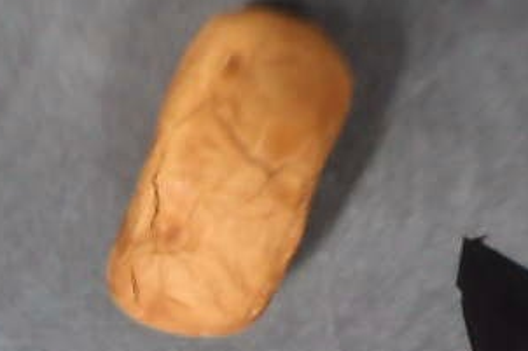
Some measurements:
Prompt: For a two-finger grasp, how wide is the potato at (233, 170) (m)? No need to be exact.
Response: 0.04 m

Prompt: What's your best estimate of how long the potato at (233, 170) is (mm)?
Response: 91 mm

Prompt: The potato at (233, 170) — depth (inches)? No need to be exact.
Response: 8 in

